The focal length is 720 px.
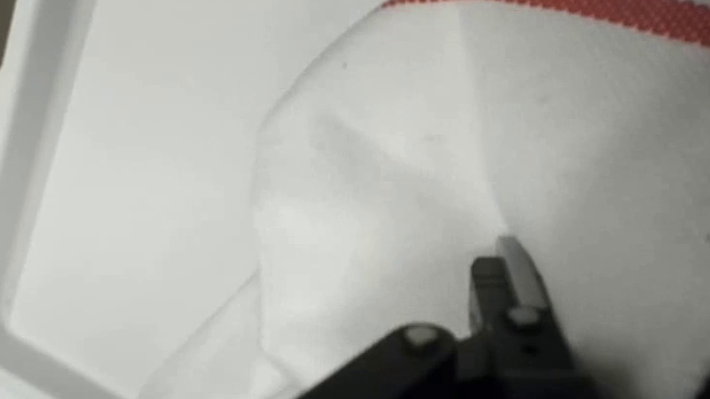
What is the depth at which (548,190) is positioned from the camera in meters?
0.141

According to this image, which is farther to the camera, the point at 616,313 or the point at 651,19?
the point at 651,19

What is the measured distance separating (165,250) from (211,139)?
7.4 centimetres

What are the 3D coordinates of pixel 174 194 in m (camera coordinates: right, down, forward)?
(-0.098, -0.003, 0.399)

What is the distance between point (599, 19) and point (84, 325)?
1.261 ft

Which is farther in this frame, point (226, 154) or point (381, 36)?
point (226, 154)

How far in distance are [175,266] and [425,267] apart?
0.277 metres

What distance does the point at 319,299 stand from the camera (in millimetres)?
181

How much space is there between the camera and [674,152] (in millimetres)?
130

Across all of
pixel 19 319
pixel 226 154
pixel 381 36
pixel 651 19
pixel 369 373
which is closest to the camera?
pixel 369 373

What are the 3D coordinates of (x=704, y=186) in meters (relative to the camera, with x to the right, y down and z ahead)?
(0.063, -0.002, 0.125)

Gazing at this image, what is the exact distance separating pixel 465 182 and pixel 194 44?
0.794ft

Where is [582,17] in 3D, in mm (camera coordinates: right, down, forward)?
(50, -40, 152)

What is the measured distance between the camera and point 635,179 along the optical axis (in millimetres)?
131

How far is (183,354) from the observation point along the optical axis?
0.416 meters

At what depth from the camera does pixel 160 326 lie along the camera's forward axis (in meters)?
0.431

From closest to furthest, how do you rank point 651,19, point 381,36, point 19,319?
point 651,19, point 381,36, point 19,319

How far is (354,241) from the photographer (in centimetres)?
17.5

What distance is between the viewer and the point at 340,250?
17.7 cm

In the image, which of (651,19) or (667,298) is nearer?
(667,298)

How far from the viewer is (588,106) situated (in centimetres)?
14.3

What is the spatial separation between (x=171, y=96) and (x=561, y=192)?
281 millimetres

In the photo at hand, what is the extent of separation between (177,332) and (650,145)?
348 mm
